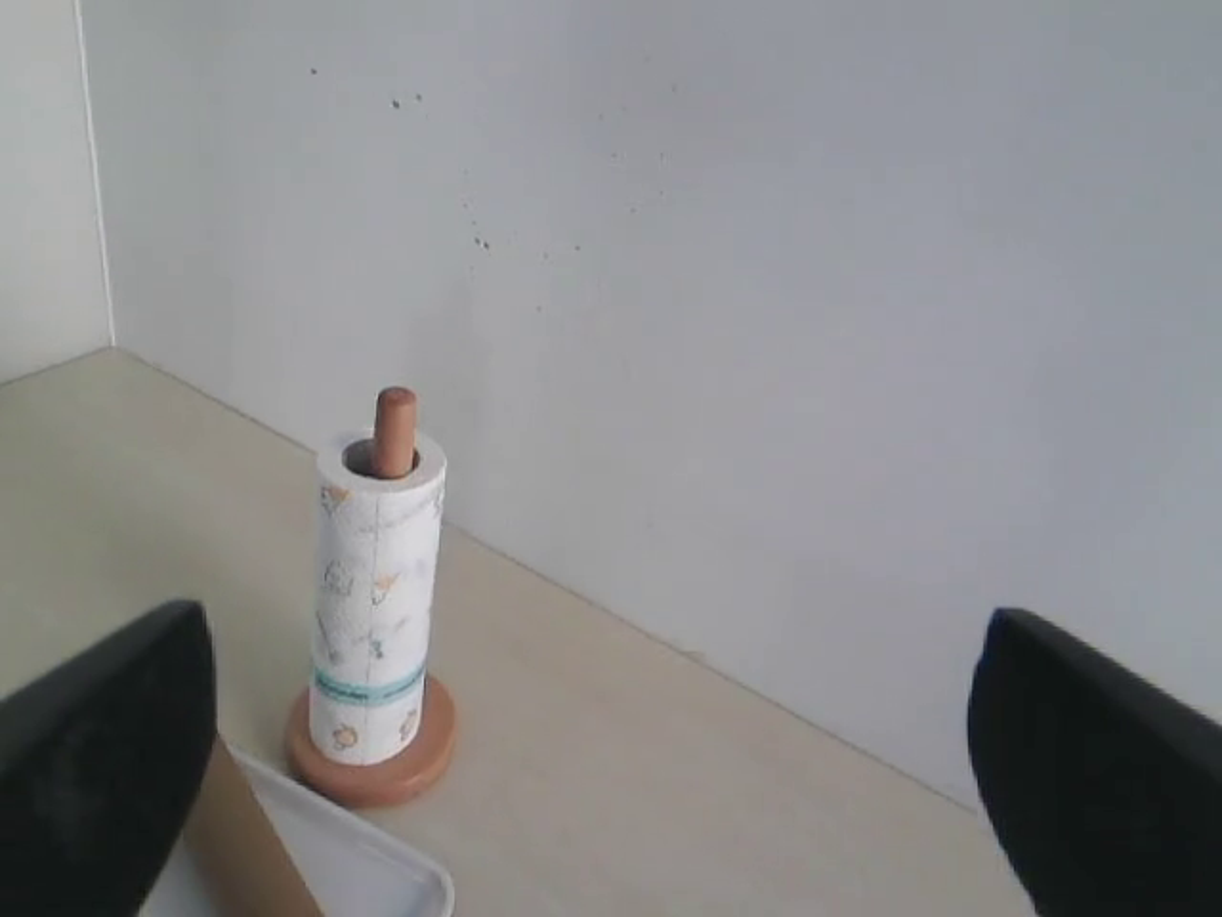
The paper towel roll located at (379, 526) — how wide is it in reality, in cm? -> 7.4
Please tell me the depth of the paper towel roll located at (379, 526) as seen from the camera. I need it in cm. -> 58.9
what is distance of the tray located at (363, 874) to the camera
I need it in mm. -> 652
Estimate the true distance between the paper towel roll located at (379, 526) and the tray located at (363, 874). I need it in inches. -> 10.0
